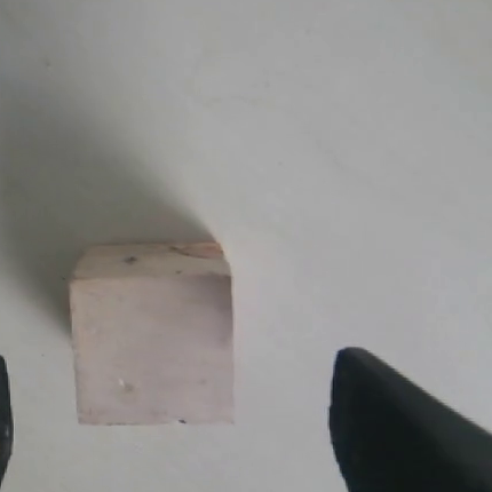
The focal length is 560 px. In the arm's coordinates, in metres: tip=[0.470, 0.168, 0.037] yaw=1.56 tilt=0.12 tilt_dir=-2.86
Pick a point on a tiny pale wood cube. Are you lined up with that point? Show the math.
Tiny pale wood cube: at (151, 304)
Where the gripper would land: (172, 354)
Offset right in the picture ≈ -0.005 m
Offset up in the picture ≈ 0.013 m
Picture right, in the arm's axes = (cos(yaw), sin(yaw)) = (cos(1.56), sin(1.56)) = (0.011, 1.000)
Picture up, in the arm's axes = (-sin(yaw), cos(yaw)) = (-1.000, 0.011)
Move = offset right × picture right + offset up × picture up = -0.005 × (0.011, 1.000) + 0.013 × (-1.000, 0.011) = (-0.013, -0.005) m
New position = tip + move = (0.470, 0.168) + (-0.013, -0.005) = (0.457, 0.163) m
Distance to move = √((-0.013)² + (-0.005)²) = 0.014 m
Lined up (within 0.02 m)? 0.014 < 0.02, so yes
